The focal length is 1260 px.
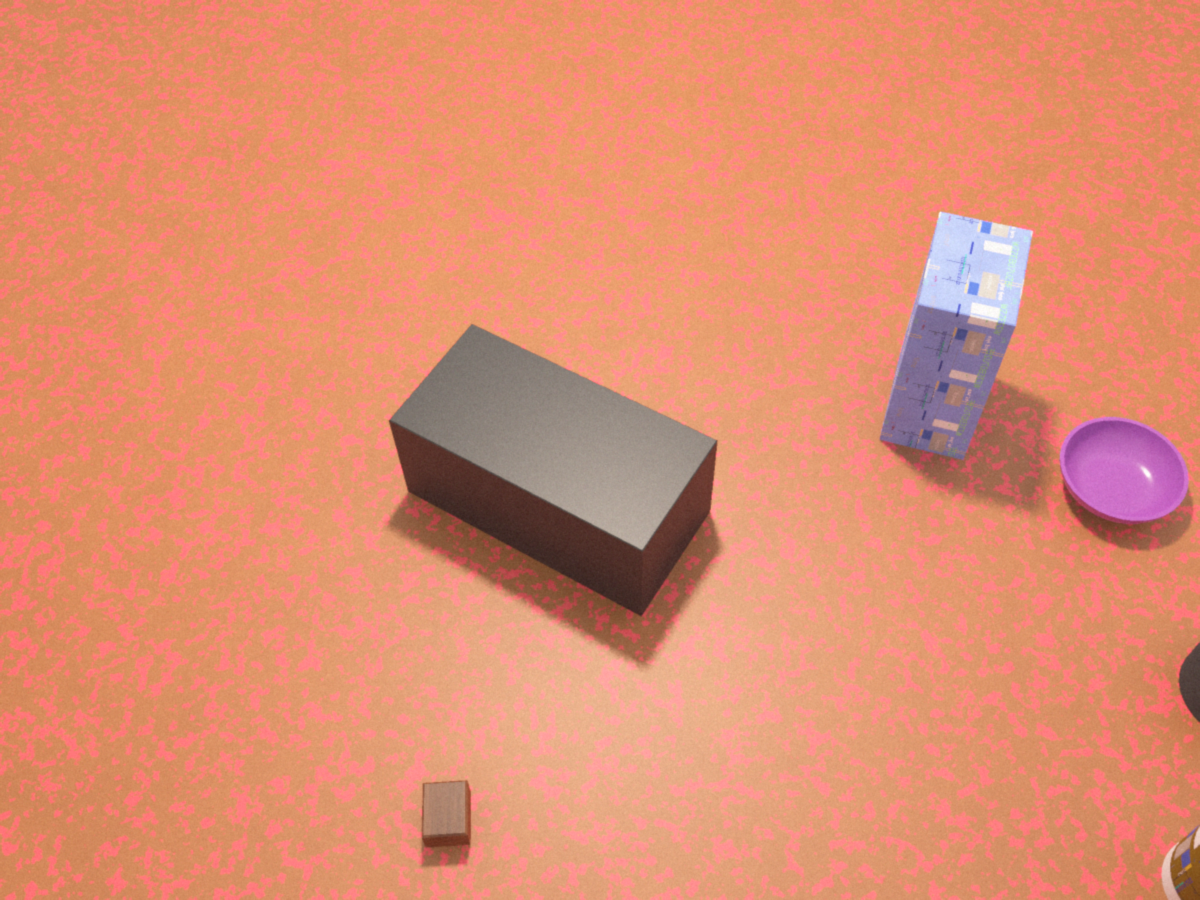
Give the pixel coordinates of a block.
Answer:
[446,814]

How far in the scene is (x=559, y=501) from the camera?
2.790 ft

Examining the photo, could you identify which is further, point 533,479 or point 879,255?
point 879,255

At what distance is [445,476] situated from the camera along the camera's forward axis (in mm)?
911

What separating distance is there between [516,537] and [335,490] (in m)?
0.156

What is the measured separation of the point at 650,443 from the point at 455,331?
0.261 metres

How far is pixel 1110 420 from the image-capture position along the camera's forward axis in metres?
0.963

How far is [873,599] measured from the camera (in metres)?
0.911

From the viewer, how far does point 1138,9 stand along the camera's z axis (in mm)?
1284

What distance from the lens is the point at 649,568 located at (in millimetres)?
864

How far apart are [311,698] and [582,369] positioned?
34.3 centimetres

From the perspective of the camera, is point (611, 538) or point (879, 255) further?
point (879, 255)

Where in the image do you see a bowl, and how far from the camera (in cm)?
(1123, 470), 96.4 cm

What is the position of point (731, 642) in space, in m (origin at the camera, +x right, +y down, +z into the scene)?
(0.094, 0.137, 0.894)

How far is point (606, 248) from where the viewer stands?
1111 mm

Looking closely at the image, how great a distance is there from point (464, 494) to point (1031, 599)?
0.418m

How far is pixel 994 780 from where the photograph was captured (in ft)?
2.735

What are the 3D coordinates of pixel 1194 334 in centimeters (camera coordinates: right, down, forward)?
(49.4, -9.6, 104.3)

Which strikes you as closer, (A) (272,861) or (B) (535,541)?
(A) (272,861)
